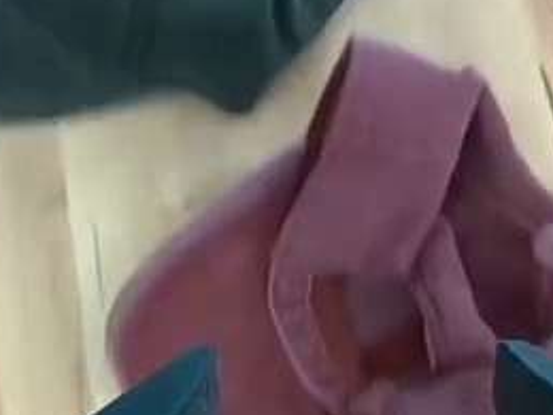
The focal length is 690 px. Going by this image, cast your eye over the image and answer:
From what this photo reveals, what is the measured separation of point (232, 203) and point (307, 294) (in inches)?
1.88

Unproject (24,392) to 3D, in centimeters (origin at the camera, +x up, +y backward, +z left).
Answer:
(-8.6, -31.8, 11.6)

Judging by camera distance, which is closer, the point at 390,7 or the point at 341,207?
the point at 341,207

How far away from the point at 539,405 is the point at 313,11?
0.776ft

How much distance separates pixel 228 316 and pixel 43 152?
0.13 m

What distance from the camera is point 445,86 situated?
24.0 cm

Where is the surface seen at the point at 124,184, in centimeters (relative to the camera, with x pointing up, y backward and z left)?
(1.0, -33.0, 7.1)

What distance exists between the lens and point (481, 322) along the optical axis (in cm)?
25.6

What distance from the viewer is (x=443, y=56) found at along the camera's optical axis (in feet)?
1.01

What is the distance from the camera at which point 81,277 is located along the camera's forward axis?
32.5 centimetres

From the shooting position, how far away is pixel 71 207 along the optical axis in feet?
1.09

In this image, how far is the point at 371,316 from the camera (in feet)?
0.94

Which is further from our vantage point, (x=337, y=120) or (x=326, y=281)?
(x=326, y=281)

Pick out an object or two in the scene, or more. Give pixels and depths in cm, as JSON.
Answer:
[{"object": "maroon hat", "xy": [428, 343], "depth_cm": 26.0}]

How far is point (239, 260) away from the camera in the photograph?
269mm

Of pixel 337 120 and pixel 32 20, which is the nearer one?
pixel 337 120

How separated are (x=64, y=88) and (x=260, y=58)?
0.342ft

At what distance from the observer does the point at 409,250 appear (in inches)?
10.22
